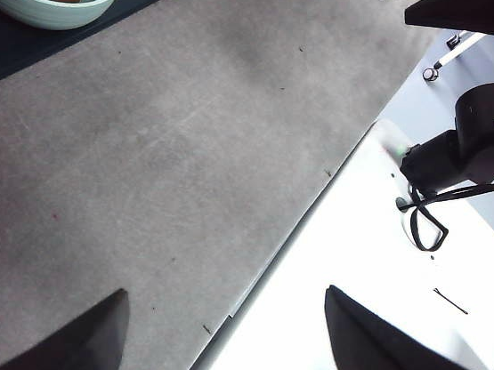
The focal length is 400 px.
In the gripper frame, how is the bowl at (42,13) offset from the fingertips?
left by 13.4 centimetres, up by 9.5 centimetres, forward by 21.4 centimetres
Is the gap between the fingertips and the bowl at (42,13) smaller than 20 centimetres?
no
